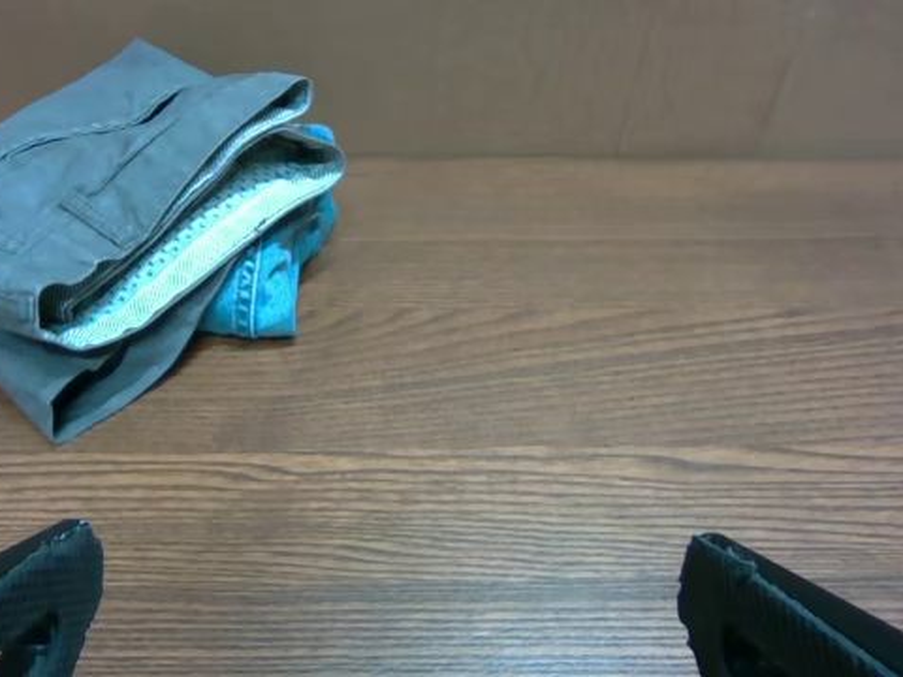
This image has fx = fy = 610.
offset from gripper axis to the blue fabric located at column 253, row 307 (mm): 85 left / 70 down
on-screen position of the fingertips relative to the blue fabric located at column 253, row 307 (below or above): below
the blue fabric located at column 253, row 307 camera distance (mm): 363
